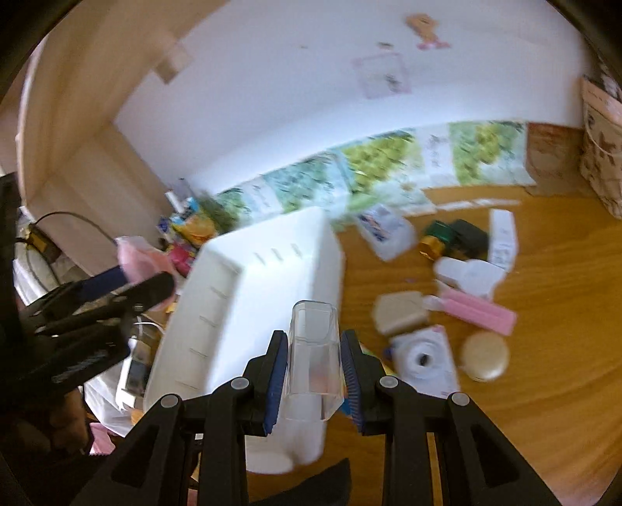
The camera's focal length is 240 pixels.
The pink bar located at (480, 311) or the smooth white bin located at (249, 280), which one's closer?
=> The pink bar
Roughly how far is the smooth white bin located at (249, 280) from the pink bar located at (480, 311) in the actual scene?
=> 0.365 metres
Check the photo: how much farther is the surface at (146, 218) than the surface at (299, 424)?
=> 0.280 metres
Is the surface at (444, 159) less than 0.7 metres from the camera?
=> Yes
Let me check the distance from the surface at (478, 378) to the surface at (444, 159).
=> 0.351 metres
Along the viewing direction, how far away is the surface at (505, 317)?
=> 0.177 metres
